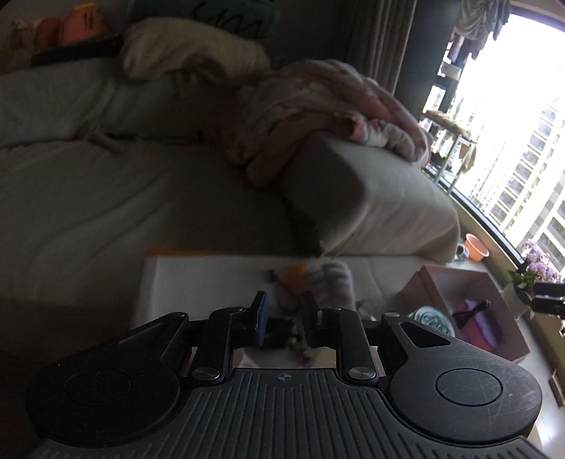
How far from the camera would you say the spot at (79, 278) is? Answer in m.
0.329

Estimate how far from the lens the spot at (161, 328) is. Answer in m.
0.082

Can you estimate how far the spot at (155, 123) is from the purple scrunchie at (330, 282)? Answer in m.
0.720

